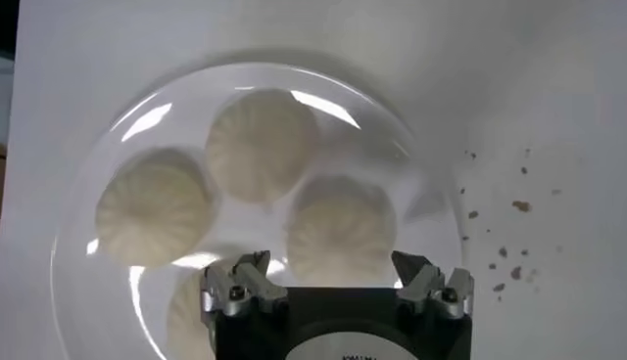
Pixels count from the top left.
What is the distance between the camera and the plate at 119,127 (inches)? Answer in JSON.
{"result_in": 9.8}
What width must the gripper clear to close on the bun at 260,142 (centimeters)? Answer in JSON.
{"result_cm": 7.5}
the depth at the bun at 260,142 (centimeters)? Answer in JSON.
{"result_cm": 23.0}
